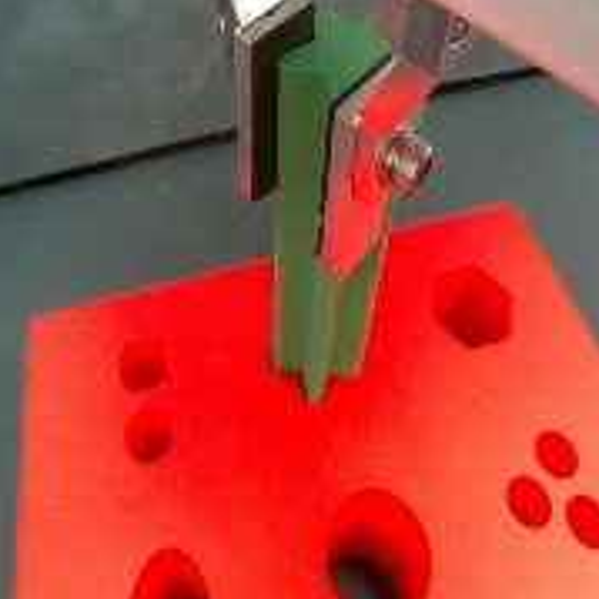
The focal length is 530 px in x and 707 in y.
depth check: pixel column 212, row 81 vs the red block at column 225, row 500, which is farther

pixel column 212, row 81

depth check: pixel column 162, row 249 vs pixel column 530, row 255, which is farther

pixel column 162, row 249

depth check: pixel column 51, row 282 vs pixel column 326, row 557, which is farther

pixel column 51, row 282

